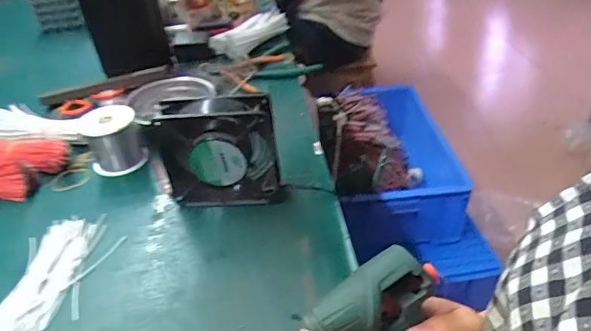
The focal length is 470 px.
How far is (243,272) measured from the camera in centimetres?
46.2

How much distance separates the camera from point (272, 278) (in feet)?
1.49

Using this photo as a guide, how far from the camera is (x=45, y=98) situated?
2.442ft

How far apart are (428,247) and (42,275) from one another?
893 millimetres

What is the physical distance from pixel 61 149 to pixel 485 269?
0.91m

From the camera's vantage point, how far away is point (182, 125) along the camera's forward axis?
1.545 feet

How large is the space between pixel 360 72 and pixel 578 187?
1220 millimetres

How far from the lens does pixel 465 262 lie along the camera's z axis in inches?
42.68

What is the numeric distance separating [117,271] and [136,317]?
0.218ft

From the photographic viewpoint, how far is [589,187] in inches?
10.63

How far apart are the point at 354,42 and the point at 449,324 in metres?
1.15

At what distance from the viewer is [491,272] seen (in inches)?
41.96

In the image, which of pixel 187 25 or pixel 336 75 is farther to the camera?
pixel 336 75

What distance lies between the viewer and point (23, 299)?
1.450 ft

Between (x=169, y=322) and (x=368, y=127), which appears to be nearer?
(x=169, y=322)

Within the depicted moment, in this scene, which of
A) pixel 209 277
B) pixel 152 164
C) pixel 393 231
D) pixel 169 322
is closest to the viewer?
pixel 169 322

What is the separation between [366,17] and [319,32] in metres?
0.25

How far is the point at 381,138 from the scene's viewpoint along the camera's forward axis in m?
1.26

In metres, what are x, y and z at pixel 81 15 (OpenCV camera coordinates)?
(-0.451, -0.316, 0.978)

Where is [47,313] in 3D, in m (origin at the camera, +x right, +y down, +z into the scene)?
(-0.225, 0.134, 0.422)

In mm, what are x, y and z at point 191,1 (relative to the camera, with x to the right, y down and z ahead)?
(-226, -357, 1014)

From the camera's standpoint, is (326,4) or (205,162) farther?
(326,4)

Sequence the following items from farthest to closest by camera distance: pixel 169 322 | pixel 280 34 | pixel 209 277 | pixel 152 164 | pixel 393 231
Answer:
pixel 393 231
pixel 280 34
pixel 152 164
pixel 209 277
pixel 169 322
